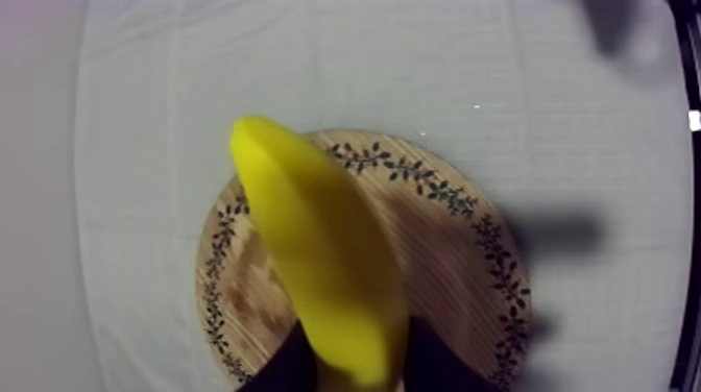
> camera to the surface at (695,184) distance pls
Give it in cm. Tell me briefly.
It's 22.8 cm away.
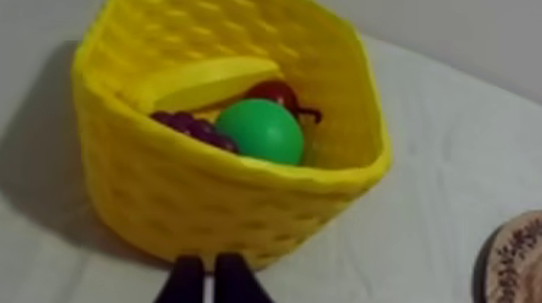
> camera to the banana at (201,84) distance pls
Give it in cm. Tell me briefly.
It's 42.9 cm away.
